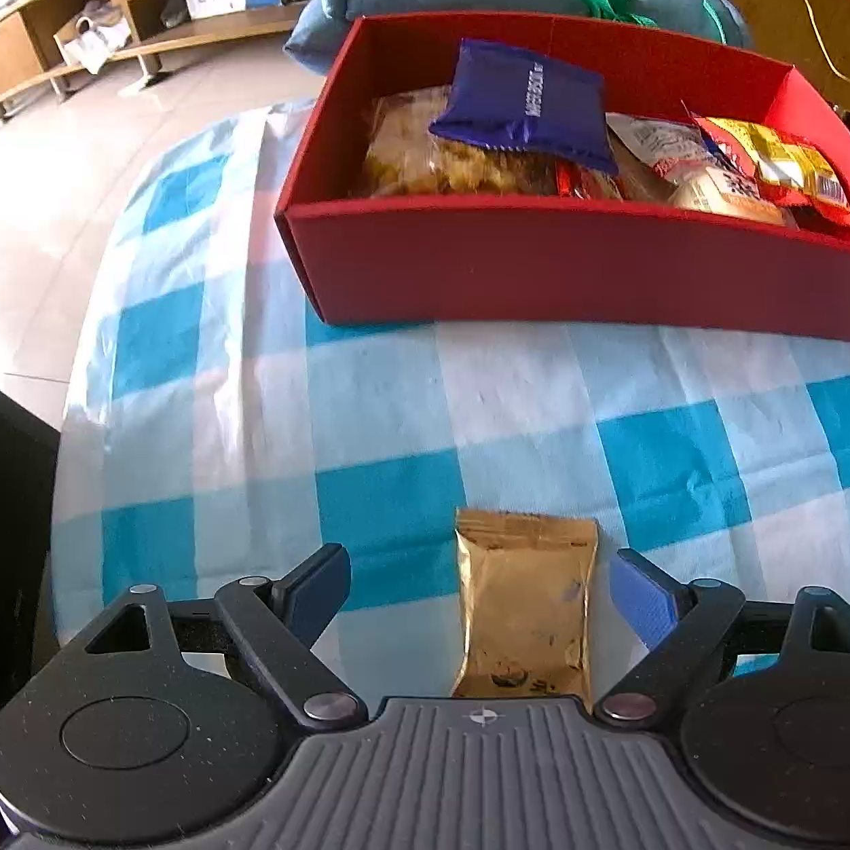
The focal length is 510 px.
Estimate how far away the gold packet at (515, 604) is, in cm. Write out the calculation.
Real span ≈ 4.4 cm
Opposite edges: (459, 602), (590, 609)
Span in the image = √((590 - 459)² + (609 - 602)²) = 131 px
Depth = focal length × real span / span in the image = 510 × 4.4 / 131 = 17.1 cm
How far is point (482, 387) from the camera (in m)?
0.20
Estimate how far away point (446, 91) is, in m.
0.20
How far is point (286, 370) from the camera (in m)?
0.20
